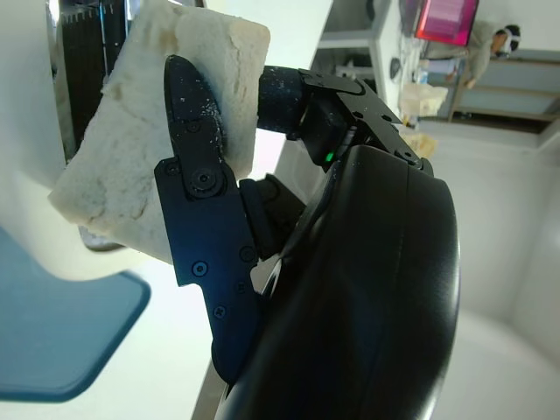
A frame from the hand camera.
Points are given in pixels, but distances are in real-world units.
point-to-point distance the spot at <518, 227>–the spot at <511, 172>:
2.9 ft
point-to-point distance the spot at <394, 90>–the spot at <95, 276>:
4.9 ft
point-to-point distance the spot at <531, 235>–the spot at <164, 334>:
17.9 ft
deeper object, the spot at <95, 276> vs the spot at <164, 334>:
The spot at <164, 334>
